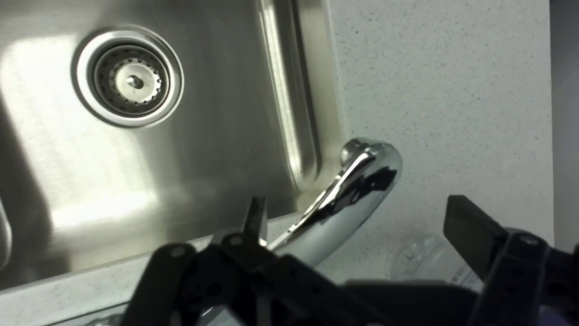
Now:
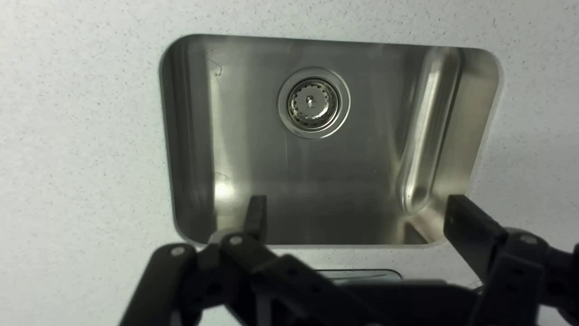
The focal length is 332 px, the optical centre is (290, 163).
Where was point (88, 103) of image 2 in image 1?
out of view
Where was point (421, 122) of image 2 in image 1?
[276, 69]
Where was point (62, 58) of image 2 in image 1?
out of view
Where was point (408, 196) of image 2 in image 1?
[296, 171]
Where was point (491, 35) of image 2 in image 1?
out of view
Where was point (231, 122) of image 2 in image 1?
[15, 124]
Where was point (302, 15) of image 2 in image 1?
out of view
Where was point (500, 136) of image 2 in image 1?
[345, 19]
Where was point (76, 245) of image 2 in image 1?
out of view
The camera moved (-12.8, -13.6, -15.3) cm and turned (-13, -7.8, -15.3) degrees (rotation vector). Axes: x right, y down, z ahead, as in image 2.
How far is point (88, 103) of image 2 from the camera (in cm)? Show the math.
In image 1: out of view, so can't triangulate
Estimated depth ~ 35.4 cm
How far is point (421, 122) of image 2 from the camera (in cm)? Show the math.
In image 1: (276, 69)
Lens distortion: small
With the camera's turn undone = (276, 69) rotated by (13, 7.8, 15.3) degrees = (361, -14)
Shift in y = -14 - 122 = -136 px
Pixels from centre = -14 - 163 = -177 px
Depth = (focal length * move down - pixels from centre * move ahead) / shift = (332 * (-13.6) - (-177) * (-15.3)) / (-136) = (-4515.2 - 2708.1) / (-136) = -7223.3 / (-136) = 53.1 cm
